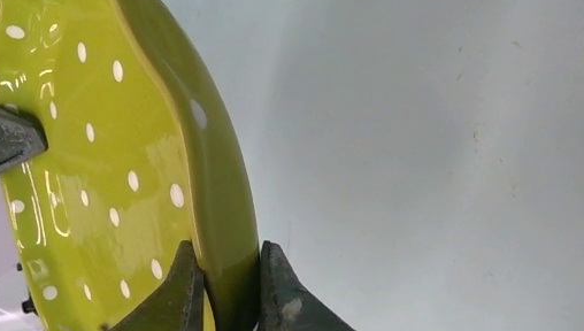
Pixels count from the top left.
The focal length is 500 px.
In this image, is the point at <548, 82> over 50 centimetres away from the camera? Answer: No
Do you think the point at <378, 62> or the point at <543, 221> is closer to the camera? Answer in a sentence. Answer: Pretty sure it's the point at <543, 221>.
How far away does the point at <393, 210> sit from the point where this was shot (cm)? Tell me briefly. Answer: About 35.8 centimetres.
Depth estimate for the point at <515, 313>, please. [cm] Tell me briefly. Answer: Close to 29.1 centimetres.
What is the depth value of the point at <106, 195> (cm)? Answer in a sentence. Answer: It's about 21.5 centimetres away.
